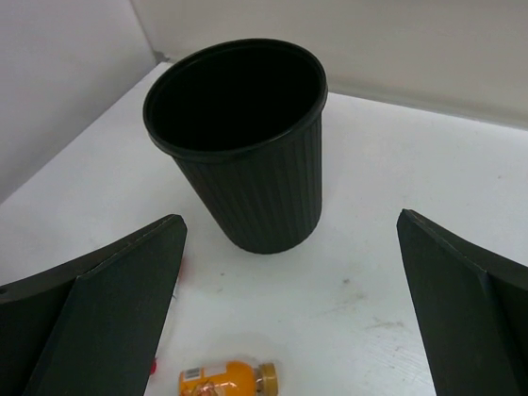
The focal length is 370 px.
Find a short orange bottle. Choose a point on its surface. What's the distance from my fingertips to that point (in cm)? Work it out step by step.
Where the fingertips would meet: pixel (290, 220), depth ~ 14.9 cm
Short orange bottle: pixel (236, 377), depth ~ 44.8 cm
Forward = object depth - fingertip depth = 44.8 - 14.9 = 29.9 cm
Right of the fingertips ~ -7.6 cm
Down from the fingertips ~ 22.9 cm
Total distance = sqrt(forward**2 + right**2 + down**2) = sqrt(29.9**2 + (-7.6)**2 + 22.9**2) = 38.4 cm
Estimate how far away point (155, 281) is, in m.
0.119
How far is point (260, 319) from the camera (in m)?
0.548
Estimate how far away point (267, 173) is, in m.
0.443
